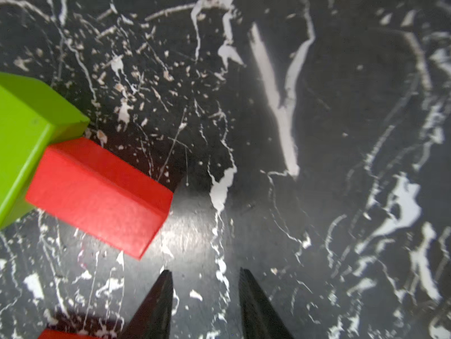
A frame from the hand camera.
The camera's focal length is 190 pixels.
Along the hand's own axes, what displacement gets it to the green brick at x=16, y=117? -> 7.4 centimetres left / 7.3 centimetres up / 1.1 centimetres forward
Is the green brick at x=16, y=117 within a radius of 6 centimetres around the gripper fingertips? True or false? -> false
